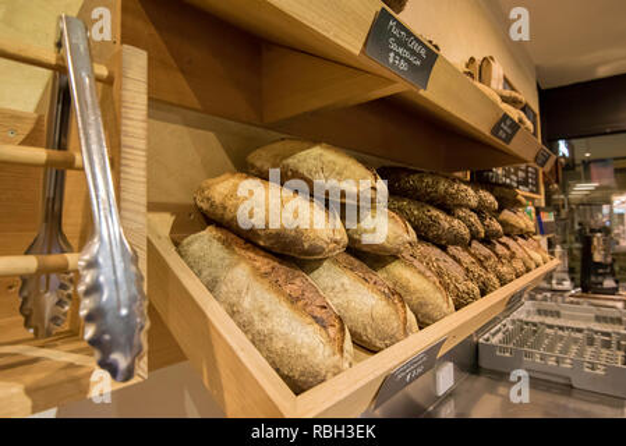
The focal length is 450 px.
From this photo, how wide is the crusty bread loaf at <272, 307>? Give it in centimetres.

10.4

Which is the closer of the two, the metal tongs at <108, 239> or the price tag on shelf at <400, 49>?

metal tongs

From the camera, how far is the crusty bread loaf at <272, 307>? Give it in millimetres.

547

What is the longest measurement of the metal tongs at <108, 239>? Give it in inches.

10.9

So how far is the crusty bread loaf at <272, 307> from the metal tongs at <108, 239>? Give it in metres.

0.245

